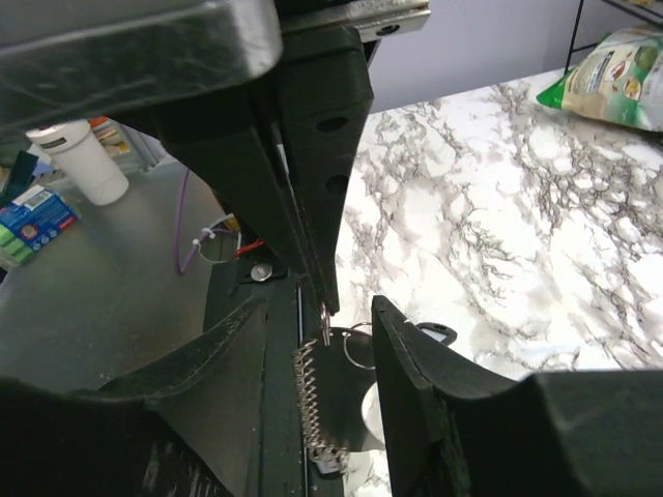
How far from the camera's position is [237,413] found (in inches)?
3.99

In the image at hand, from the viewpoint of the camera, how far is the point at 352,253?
548mm

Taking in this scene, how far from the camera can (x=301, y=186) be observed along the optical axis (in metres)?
0.124

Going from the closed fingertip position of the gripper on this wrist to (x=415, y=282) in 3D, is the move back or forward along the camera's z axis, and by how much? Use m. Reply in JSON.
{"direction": "forward", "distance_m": 0.346}

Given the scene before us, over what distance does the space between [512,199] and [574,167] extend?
0.346ft

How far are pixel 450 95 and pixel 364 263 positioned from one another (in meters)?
0.407

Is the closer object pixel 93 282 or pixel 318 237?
pixel 318 237

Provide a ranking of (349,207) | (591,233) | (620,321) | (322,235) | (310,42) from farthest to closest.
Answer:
(349,207), (591,233), (620,321), (322,235), (310,42)

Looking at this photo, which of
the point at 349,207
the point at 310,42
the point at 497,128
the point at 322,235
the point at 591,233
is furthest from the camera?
the point at 497,128

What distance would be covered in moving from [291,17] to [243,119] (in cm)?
2.6

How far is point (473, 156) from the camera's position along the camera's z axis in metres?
0.620

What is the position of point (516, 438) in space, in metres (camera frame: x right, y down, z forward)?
(0.017, 0.018, 0.038)

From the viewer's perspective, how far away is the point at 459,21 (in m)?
0.681

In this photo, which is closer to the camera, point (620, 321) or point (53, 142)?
point (620, 321)

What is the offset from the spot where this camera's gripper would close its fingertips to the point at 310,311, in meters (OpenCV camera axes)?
(-0.024, 0.055, 0.357)

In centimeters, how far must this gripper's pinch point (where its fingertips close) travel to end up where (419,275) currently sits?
36.8

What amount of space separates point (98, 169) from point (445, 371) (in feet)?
2.567

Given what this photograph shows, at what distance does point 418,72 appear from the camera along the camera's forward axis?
2.434 feet

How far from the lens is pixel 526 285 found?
18.05 inches

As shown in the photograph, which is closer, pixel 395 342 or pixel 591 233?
pixel 395 342

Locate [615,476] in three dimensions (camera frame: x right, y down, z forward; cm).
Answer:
(2.0, 1.6, 2.9)

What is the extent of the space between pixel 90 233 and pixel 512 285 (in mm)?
679

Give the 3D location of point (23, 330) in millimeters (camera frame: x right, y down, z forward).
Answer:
(-453, 117, 585)

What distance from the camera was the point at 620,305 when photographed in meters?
0.419

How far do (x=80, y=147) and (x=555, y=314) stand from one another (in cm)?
73.8

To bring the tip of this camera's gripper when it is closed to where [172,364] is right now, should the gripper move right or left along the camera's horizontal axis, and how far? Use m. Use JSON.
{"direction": "left", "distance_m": 0.028}

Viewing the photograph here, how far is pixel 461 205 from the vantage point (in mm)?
560
